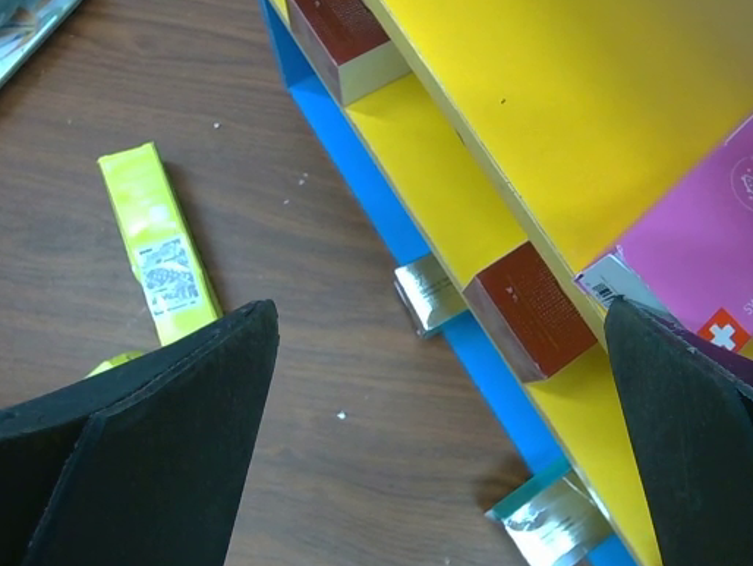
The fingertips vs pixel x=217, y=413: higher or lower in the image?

higher

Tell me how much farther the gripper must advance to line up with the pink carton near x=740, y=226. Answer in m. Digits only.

0.010

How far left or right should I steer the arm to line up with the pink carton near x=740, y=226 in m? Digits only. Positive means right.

0.073

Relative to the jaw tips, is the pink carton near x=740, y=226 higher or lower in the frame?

higher

